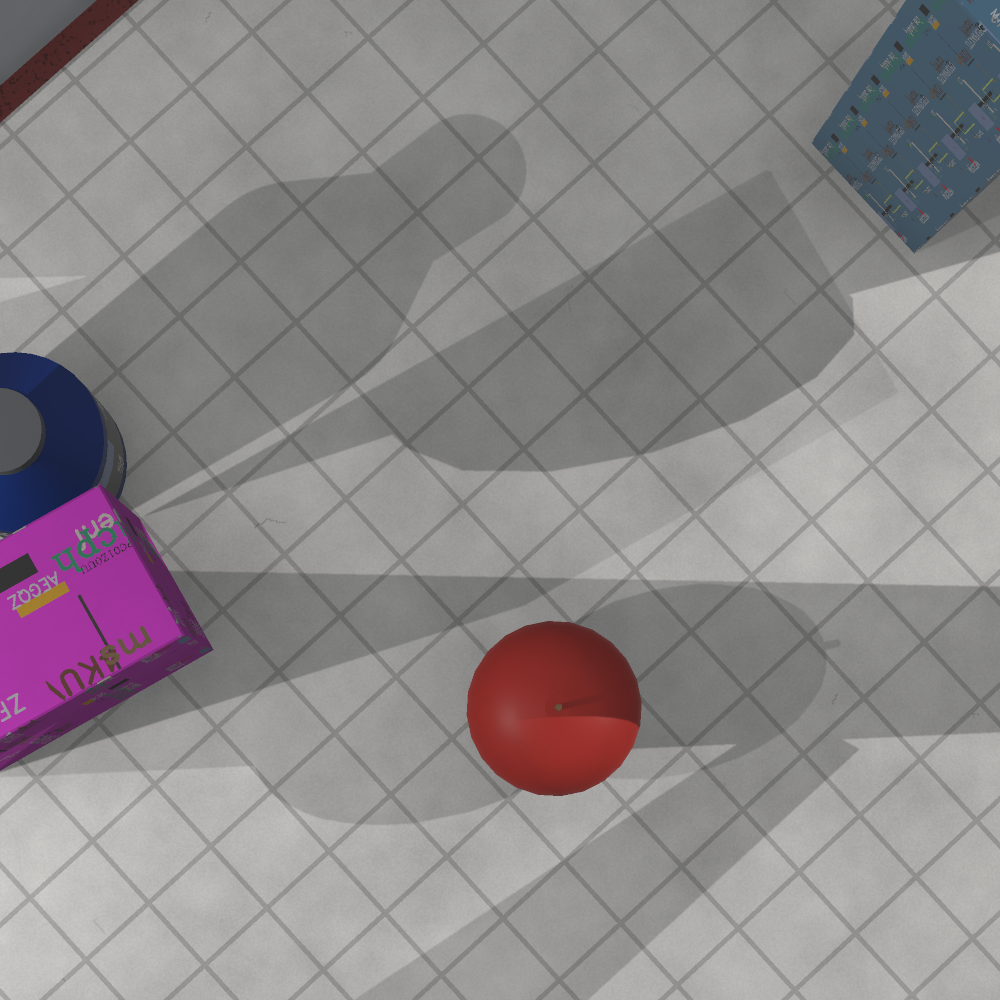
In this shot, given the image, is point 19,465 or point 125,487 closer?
point 19,465

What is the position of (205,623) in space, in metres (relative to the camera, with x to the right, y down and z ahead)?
(-0.117, 0.049, 1.287)

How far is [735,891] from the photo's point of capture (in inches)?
50.58

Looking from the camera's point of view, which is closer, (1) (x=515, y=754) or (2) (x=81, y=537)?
(2) (x=81, y=537)

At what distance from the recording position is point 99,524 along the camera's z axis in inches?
44.14

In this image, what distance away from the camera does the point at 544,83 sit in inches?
51.48

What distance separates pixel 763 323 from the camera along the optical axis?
1303 mm

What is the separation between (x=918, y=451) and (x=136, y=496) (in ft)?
1.029

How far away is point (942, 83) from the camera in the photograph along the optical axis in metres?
1.096

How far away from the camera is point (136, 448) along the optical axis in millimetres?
1291

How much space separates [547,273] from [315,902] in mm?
267

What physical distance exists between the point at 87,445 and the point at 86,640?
0.097 m

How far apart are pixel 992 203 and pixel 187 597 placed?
361 millimetres

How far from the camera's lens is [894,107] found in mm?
1167

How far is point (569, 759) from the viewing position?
1.230m

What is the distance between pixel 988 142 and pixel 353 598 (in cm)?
33.3

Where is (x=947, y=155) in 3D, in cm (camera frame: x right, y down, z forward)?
(16.0, -12.3, 115.8)

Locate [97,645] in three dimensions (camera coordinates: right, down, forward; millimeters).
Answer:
(-139, 50, 1118)

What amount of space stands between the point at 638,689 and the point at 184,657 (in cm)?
17.5

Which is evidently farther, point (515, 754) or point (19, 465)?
point (515, 754)

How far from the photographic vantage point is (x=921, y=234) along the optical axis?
1273mm
